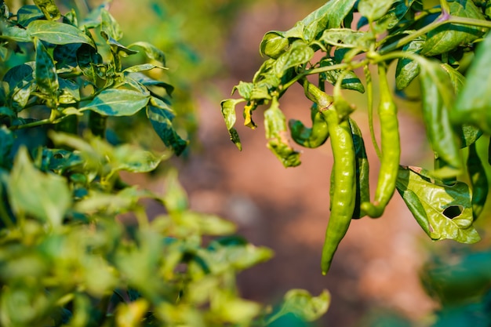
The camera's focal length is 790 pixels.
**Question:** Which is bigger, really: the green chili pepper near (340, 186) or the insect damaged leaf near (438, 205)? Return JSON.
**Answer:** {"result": "green chili pepper"}

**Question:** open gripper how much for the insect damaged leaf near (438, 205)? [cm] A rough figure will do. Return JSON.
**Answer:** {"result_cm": 3}

